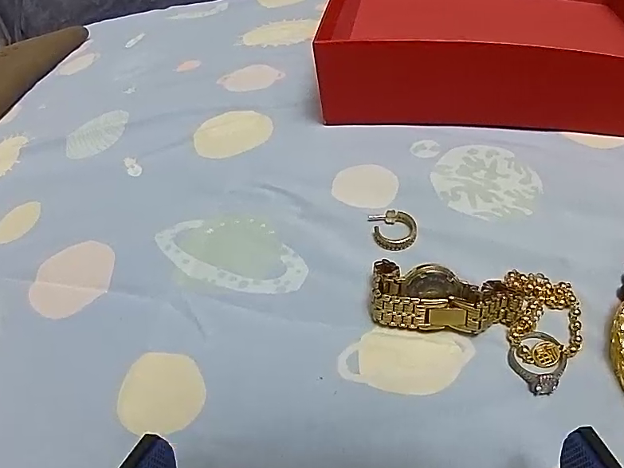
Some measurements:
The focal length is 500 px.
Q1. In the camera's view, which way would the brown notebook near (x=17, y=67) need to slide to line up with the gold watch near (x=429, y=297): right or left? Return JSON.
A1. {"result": "right"}

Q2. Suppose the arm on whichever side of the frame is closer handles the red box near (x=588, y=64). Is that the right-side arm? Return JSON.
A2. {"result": "yes"}

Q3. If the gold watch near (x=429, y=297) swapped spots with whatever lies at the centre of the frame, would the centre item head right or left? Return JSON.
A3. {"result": "right"}

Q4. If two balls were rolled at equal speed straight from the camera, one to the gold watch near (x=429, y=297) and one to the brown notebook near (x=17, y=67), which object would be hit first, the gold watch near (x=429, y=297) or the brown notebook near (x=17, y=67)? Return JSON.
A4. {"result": "the gold watch"}

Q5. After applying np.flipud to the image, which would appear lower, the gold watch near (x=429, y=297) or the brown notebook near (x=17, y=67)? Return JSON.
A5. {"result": "the brown notebook"}

